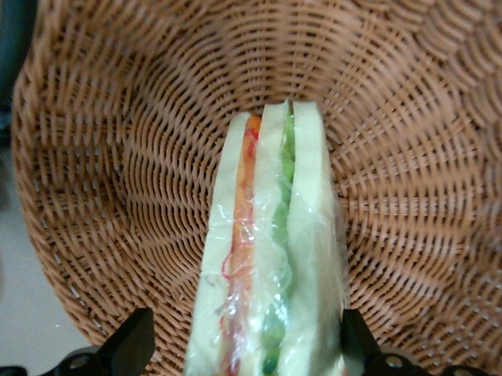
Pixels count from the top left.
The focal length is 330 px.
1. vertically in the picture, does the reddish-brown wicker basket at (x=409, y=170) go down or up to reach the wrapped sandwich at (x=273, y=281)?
Down
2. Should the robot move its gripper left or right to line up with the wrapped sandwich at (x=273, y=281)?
Right
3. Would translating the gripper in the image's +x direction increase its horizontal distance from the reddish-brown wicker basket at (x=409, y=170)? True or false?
False
